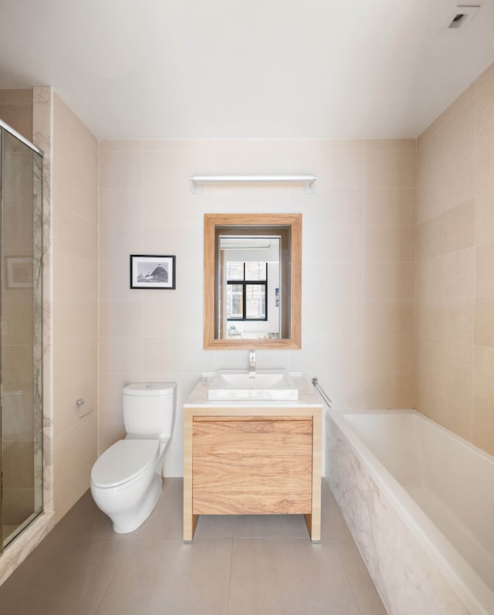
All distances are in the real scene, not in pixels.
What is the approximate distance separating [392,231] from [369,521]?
179 cm

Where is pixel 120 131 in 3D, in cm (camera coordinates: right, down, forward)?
(-87, -120, 225)

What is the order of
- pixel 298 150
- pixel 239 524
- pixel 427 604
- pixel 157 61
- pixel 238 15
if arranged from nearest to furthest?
pixel 427 604
pixel 238 15
pixel 157 61
pixel 239 524
pixel 298 150

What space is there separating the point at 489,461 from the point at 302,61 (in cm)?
213

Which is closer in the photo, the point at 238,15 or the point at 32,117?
the point at 238,15

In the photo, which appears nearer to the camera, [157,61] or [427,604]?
[427,604]

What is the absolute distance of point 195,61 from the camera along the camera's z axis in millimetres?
1597

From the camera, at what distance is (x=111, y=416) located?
236 centimetres

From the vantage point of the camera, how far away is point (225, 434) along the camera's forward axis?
1.76 metres

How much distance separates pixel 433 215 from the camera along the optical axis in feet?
6.94

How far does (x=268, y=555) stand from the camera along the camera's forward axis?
1676 mm

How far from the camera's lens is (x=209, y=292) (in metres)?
2.35

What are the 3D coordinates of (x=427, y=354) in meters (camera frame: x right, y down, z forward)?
(1.20, 0.31, 2.20)

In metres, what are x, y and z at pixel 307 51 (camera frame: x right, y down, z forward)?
(0.28, -1.18, 1.53)

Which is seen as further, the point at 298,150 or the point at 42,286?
the point at 298,150

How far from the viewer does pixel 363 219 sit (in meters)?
2.34

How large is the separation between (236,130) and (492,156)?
4.87 ft

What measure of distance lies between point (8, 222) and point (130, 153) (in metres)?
1.07

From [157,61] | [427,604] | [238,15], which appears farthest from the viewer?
[157,61]

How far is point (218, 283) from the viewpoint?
7.70 ft

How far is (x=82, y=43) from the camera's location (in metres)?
1.50

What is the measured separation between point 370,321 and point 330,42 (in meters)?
1.64

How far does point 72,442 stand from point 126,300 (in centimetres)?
97
